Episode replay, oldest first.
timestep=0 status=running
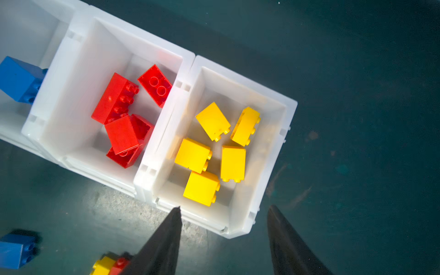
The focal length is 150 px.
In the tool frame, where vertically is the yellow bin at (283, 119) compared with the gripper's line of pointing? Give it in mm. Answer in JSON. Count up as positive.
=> {"up_mm": 20}
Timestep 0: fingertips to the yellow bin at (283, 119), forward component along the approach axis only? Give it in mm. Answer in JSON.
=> {"value_mm": 92}
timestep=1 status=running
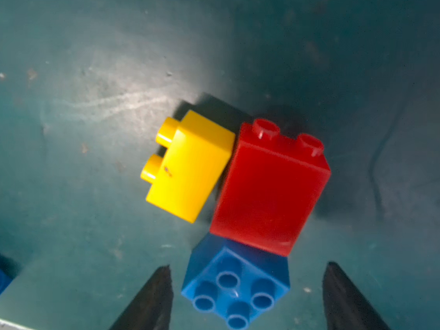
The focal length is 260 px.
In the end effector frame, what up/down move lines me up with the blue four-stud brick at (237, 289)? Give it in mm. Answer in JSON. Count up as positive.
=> {"up_mm": -7}
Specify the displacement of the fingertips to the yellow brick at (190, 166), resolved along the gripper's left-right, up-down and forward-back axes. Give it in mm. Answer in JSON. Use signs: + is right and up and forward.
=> {"right_mm": -16, "up_mm": 38, "forward_mm": 13}
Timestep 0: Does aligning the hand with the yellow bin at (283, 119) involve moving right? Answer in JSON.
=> {"value": true}
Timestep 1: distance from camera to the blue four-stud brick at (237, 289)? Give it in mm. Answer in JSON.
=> {"value_mm": 99}
